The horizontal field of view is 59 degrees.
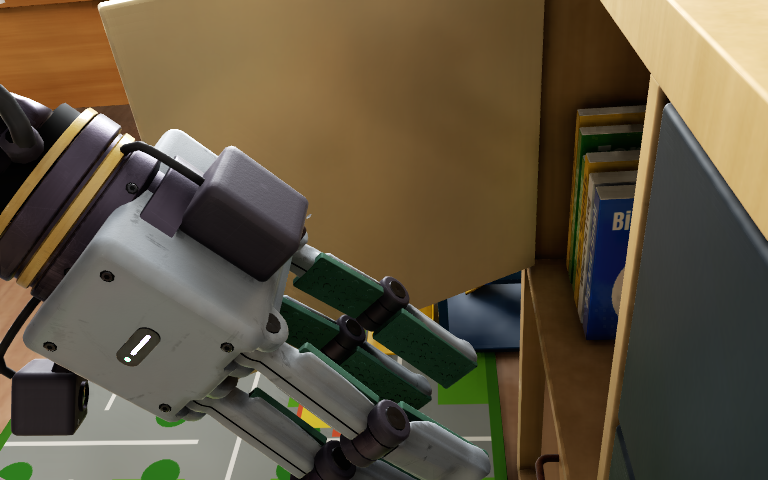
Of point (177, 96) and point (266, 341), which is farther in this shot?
point (177, 96)

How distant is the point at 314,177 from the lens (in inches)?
21.64

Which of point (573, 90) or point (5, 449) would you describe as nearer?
point (573, 90)

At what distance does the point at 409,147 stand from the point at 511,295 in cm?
75.1

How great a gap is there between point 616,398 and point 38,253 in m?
0.27

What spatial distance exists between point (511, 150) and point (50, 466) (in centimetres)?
88.3

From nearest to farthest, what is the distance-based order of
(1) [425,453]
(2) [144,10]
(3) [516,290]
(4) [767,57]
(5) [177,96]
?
(4) [767,57]
(1) [425,453]
(2) [144,10]
(5) [177,96]
(3) [516,290]

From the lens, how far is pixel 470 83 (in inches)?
22.41

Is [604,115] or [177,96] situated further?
[604,115]

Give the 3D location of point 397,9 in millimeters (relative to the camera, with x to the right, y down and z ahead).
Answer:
(10, -173, 509)

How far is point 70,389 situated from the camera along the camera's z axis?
248 millimetres

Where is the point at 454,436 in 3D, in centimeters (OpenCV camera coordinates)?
(2.7, 7.4, 25.5)

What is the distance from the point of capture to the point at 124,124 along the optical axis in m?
2.15

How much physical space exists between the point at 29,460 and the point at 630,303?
1.07 meters

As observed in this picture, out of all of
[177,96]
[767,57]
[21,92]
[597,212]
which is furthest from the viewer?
[21,92]

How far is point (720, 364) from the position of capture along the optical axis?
0.20 metres

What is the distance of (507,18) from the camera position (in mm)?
553

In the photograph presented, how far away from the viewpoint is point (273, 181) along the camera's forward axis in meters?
0.24

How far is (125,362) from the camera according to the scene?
21.8cm

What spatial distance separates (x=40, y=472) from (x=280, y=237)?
3.380ft

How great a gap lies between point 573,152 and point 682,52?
0.46 meters

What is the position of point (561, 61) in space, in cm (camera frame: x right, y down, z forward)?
(15.9, -16.0, 60.8)

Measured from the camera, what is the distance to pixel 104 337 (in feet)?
0.70
